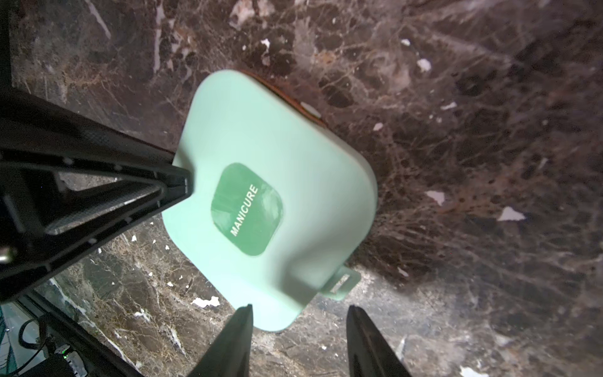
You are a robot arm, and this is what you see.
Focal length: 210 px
### With 5cm more along my pointing direction, would I still be short of the mint green case at 271,224?
[a] Yes
[b] No
[b]

### Is the mint green case at 271,224 on the left or right of the gripper as seen in the photo?
[a] right
[b] left
[b]

### In the wrist image, what vertical offset does the mint green case at 271,224 have from the end effector's pointing axis?
[a] up 3cm
[b] down 3cm
[a]

